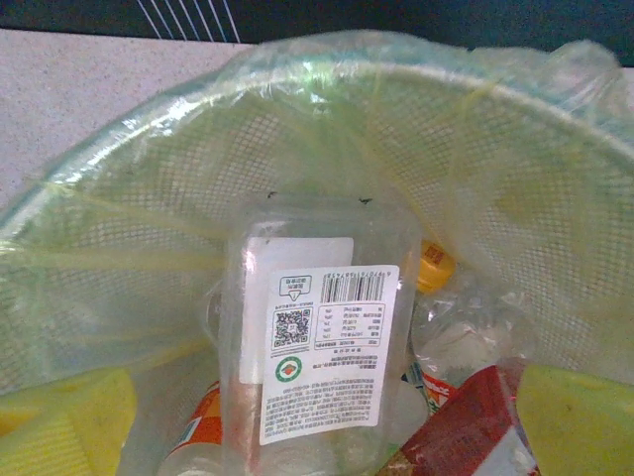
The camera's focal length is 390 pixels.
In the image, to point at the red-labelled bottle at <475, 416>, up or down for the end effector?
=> down
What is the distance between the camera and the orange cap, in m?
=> about 0.220 m
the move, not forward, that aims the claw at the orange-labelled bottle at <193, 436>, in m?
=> left 0.072 m; down 0.123 m
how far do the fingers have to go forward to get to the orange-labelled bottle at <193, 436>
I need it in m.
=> about 0.078 m
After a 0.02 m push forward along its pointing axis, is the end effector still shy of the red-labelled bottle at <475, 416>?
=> yes
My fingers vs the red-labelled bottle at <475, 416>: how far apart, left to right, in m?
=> right 0.060 m
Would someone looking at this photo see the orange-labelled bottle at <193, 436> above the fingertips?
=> no
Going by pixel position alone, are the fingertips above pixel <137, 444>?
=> yes
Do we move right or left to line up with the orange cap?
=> right
